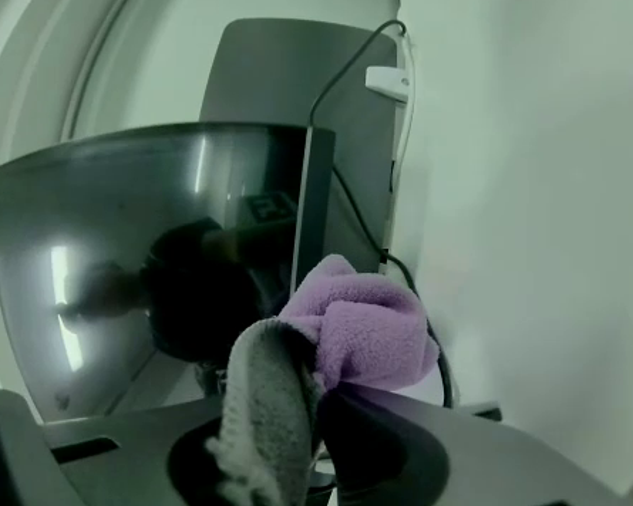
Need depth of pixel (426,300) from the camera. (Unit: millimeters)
202 mm.
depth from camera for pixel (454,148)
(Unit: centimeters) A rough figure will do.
18 cm.
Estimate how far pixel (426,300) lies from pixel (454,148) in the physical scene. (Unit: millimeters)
151 mm.
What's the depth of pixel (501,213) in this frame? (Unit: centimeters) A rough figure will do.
12 cm.
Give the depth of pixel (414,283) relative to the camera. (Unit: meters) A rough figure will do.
0.23 m.
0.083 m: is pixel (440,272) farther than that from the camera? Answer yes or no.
Yes.
